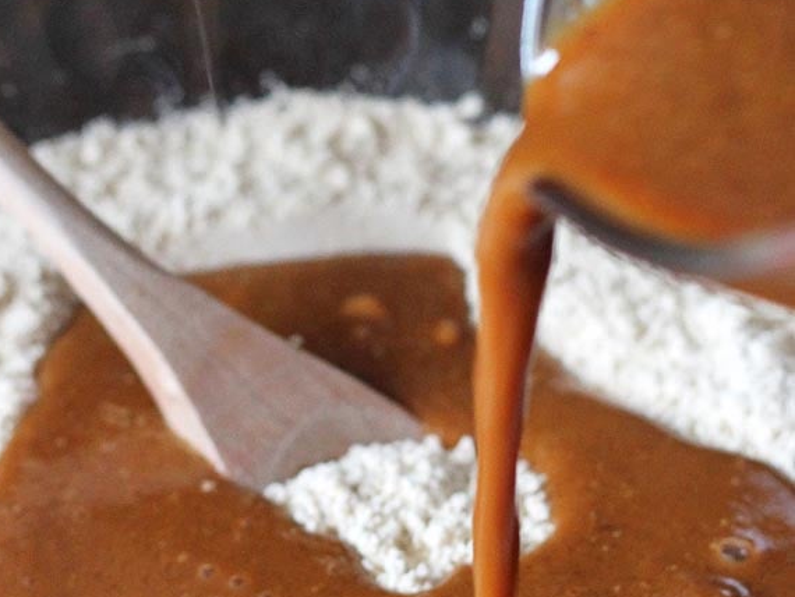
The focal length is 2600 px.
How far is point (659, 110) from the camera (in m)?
0.475
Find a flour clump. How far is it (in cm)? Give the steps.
Position in the image: (405, 507)
Edges: (265, 493), (550, 515)
Span in the image = sqrt((550 - 265)^2 + (515 - 493)^2) = 286 px
True span ≈ 6.3 cm
Distance from the camera = focal length * true span / span in the image = 2600 * 6.3 / 286 = 57.3 cm
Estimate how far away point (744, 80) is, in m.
0.477
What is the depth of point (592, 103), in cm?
48.3
